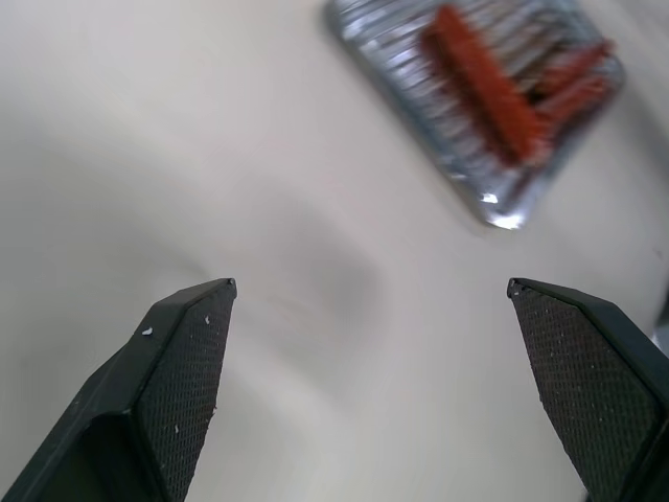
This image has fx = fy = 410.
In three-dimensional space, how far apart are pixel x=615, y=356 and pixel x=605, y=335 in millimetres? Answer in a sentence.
In the real scene, pixel x=615, y=356 and pixel x=605, y=335 are separated by 4 mm, point to point.
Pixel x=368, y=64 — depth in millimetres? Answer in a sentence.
The camera is separated from pixel x=368, y=64 by 199 mm.
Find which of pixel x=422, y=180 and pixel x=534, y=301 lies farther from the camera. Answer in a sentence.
Of pixel x=422, y=180 and pixel x=534, y=301, the one farther from the camera is pixel x=422, y=180.
